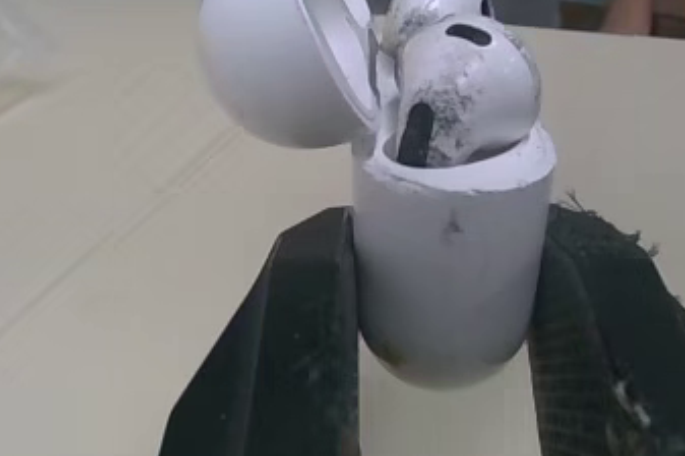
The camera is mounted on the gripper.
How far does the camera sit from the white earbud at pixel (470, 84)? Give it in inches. 2.9 inches
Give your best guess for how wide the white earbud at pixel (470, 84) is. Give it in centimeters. 1.3 centimeters
